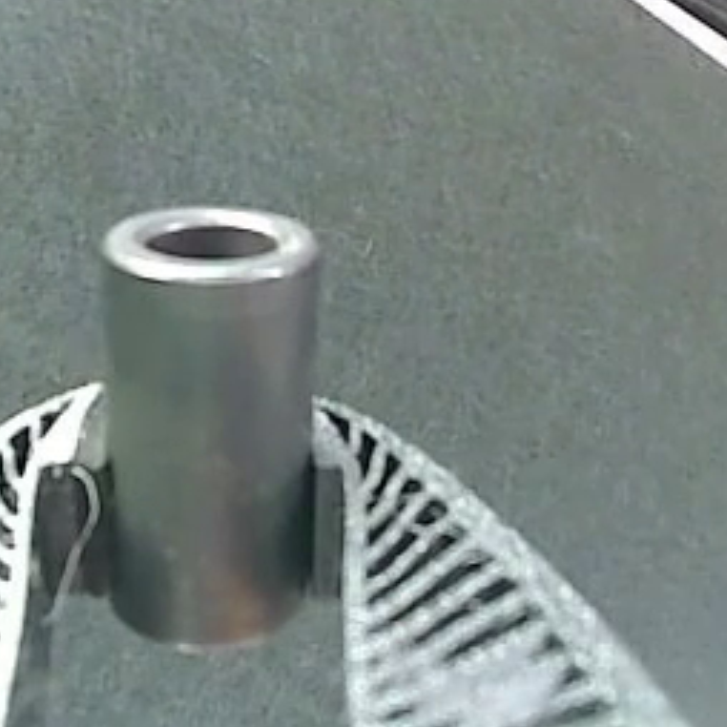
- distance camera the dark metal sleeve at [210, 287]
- ~4.4in
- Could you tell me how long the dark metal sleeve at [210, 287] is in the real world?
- ~1.6in
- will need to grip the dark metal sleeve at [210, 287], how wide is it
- ~0.7in
